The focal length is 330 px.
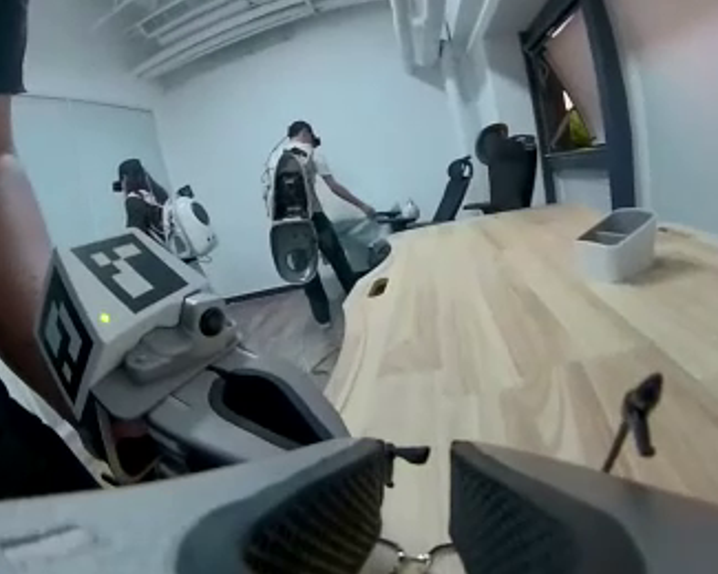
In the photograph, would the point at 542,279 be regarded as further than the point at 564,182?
No

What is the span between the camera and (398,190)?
127.96 inches

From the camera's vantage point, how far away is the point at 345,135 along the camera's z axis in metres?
3.20

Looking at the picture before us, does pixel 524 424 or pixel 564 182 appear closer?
pixel 524 424

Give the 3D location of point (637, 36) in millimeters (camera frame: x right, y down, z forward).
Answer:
(1047, -995, 821)

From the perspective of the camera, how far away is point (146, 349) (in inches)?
6.44

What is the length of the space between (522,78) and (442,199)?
1078mm

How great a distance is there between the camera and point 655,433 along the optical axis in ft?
0.59

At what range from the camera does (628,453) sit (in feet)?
0.58

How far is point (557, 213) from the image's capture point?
98.5 centimetres

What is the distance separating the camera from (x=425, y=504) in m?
0.21

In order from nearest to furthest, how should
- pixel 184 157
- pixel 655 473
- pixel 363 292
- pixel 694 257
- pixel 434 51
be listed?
pixel 655 473 → pixel 694 257 → pixel 363 292 → pixel 434 51 → pixel 184 157

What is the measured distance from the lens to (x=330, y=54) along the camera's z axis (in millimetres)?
2973

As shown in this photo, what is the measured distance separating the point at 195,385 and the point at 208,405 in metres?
0.02

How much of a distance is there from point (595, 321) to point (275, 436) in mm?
382

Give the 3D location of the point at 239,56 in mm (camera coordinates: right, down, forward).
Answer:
(-1359, -2450, 3123)

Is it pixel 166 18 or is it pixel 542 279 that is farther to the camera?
pixel 166 18

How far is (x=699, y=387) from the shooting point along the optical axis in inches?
7.56

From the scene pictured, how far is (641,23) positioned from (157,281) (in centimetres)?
163.5

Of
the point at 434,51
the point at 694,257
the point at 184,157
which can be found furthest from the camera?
the point at 184,157

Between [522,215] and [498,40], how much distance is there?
5.445ft

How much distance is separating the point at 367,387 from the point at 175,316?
0.24m

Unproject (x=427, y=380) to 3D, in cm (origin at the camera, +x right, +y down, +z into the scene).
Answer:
(7.2, 10.3, 34.8)
